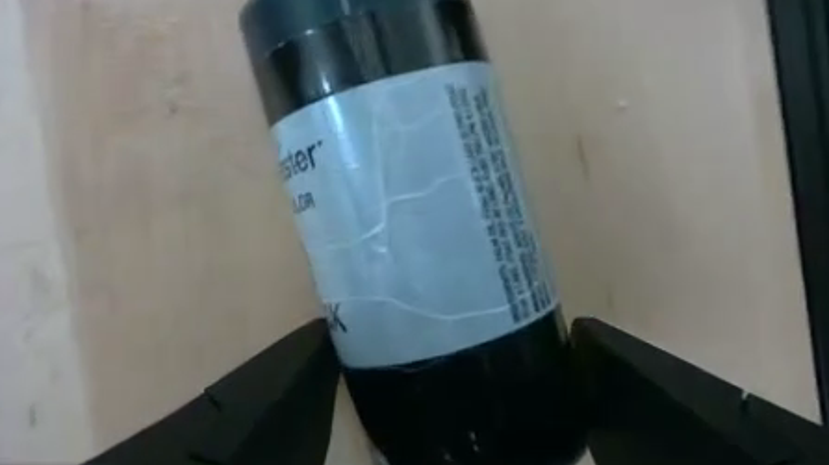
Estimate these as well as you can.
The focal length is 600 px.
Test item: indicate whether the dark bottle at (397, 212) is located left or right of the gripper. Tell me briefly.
Should be left.
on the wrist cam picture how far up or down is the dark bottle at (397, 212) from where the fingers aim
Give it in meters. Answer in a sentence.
Moving 0.031 m up aligns it.
